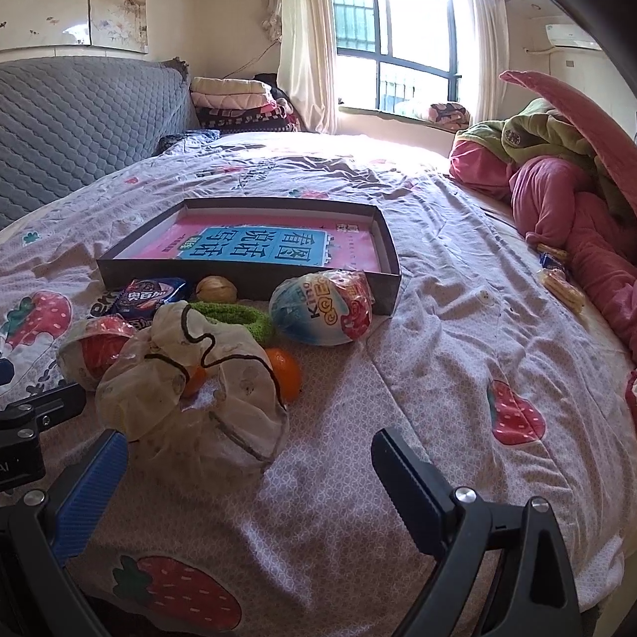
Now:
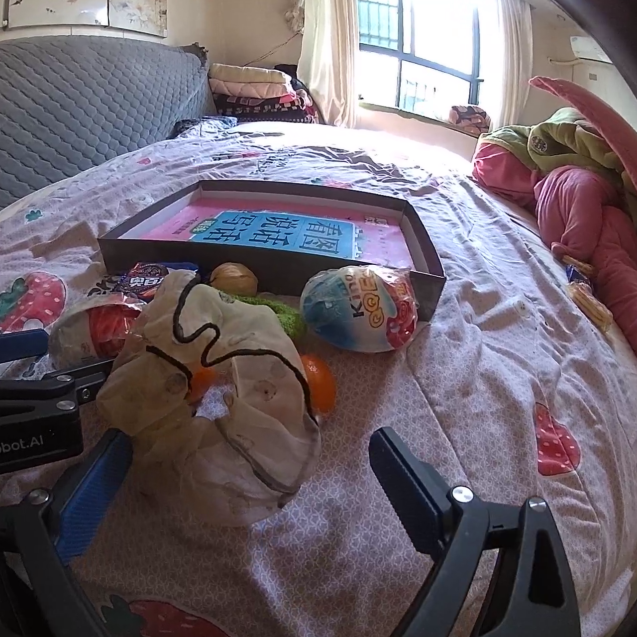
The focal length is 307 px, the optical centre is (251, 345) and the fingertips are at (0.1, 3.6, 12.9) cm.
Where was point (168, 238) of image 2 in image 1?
[159, 256]
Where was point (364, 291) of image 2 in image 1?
[319, 296]
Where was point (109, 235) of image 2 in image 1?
[105, 256]
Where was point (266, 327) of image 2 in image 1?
[245, 339]
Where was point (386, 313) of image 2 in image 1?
[339, 312]
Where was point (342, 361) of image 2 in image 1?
[309, 353]
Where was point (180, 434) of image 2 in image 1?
[178, 423]
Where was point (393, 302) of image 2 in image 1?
[345, 302]
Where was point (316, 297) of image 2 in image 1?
[280, 304]
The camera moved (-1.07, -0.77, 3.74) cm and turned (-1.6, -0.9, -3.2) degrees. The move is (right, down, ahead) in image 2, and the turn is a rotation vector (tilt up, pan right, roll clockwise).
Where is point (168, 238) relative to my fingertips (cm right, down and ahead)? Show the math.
Match in image 1: (159, 256)
Lens distortion: small
Without the rotation = (159, 256) rotated by (1.6, 0.9, 3.2) degrees = (169, 242)
Disparity in y = 242 − 238 = 4 px, too small to triangulate
Depth ≈ 31.1 cm
Right of the camera ≈ -9.0 cm
Down from the camera ≈ -11.6 cm
From the fingertips = (right, down, depth) − fingertips = (-9.0, -11.6, 31.1) − (0.1, 3.6, 12.9) = (-9.1, -15.2, 18.2) cm
Would closing now pinch that exact spot? no
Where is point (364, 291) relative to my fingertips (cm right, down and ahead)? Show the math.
Match in image 1: (319, 296)
Lens distortion: too large to triangulate
Depth ≈ 15.3 cm
Right of the camera ≈ 6.0 cm
Down from the camera ≈ -2.8 cm
From the fingertips = (right, down, depth) − fingertips = (6.0, -2.8, 15.3) − (0.1, 3.6, 12.9) = (5.9, -6.4, 2.4) cm
Would closing now pinch that exact spot? no
